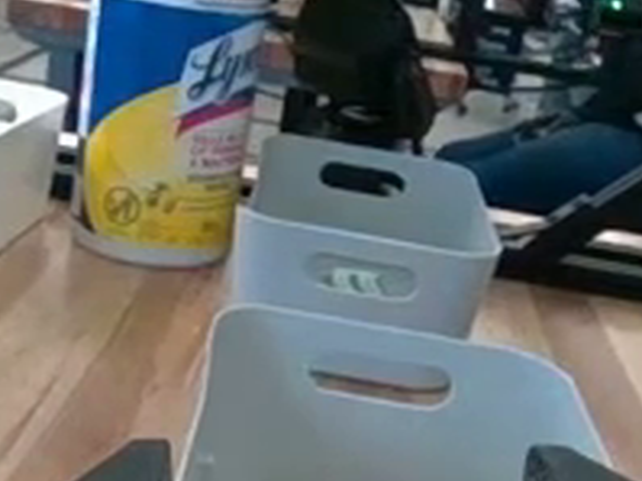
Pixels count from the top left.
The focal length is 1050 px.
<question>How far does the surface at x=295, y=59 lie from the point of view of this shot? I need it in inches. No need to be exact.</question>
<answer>28in</answer>
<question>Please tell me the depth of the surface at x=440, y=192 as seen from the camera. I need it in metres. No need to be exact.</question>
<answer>0.74m</answer>
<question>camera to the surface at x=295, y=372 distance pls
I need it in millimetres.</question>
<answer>429mm</answer>
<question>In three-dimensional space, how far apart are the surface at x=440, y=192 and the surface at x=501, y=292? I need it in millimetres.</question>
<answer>92mm</answer>
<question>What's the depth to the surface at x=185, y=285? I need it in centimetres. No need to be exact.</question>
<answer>67cm</answer>
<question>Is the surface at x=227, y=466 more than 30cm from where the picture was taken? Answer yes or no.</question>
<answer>Yes</answer>
